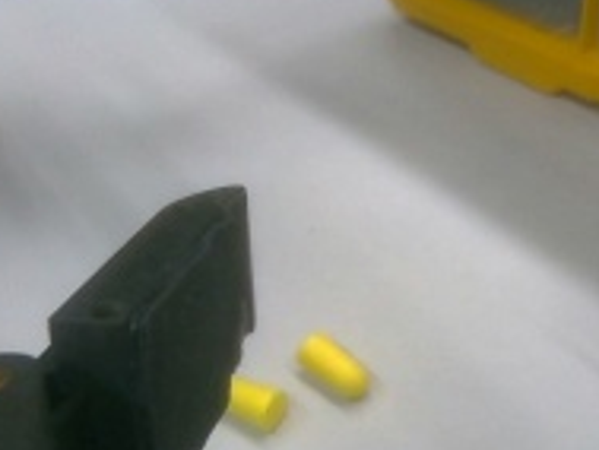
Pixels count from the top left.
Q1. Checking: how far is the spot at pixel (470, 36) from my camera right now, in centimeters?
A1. Approx. 34.7 cm.

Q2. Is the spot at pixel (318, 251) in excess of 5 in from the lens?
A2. Yep.

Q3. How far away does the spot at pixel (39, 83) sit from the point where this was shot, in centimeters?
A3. Approx. 39.8 cm.

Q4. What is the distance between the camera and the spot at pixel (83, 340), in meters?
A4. Approx. 0.069 m.

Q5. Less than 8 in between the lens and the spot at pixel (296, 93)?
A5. Nope.

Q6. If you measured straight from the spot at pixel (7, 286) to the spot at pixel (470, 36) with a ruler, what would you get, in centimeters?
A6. Approx. 24.0 cm.

